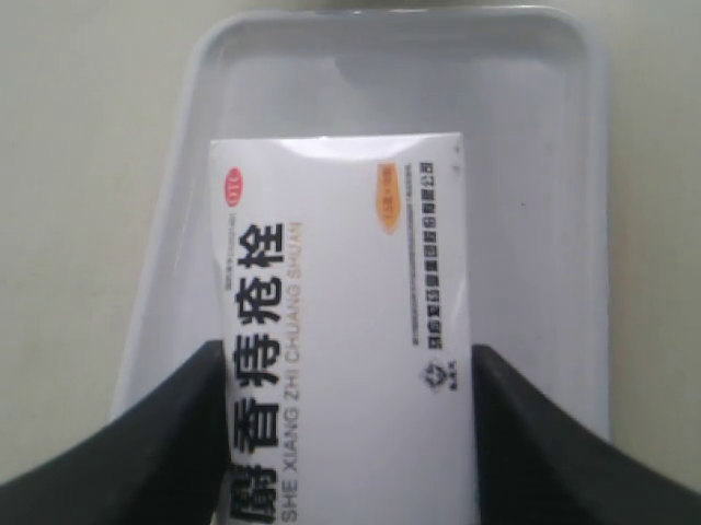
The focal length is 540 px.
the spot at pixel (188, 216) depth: 10.3 inches
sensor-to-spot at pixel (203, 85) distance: 10.9 inches
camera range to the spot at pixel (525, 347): 8.4 inches
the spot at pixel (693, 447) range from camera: 7.7 inches
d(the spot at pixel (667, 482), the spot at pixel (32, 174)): 12.1 inches
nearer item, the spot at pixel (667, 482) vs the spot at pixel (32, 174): the spot at pixel (667, 482)
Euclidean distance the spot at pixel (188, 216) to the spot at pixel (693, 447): 9.0 inches
